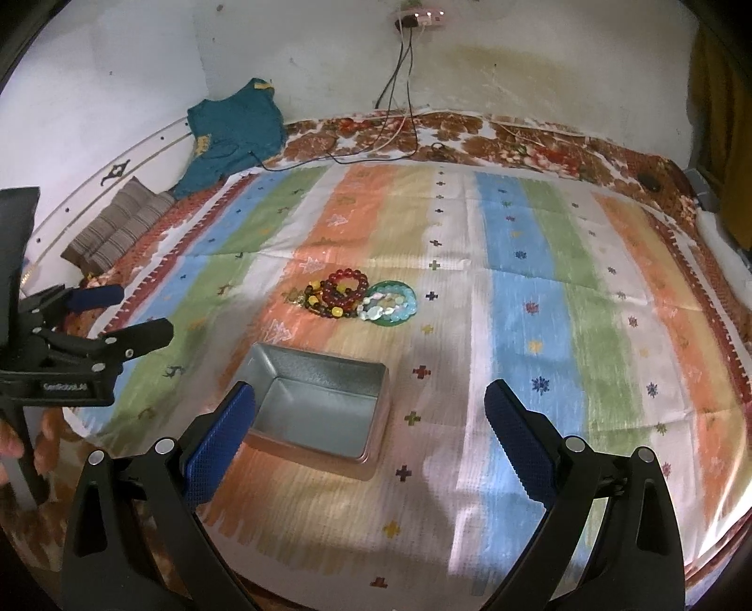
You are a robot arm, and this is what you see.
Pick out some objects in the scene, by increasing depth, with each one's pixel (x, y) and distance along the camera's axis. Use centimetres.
silver metal tray: [328, 413], 28.5 cm
striped bedsheet: [598, 312], 33.4 cm
red bead bracelet: [331, 295], 40.1 cm
teal garment: [232, 133], 83.6 cm

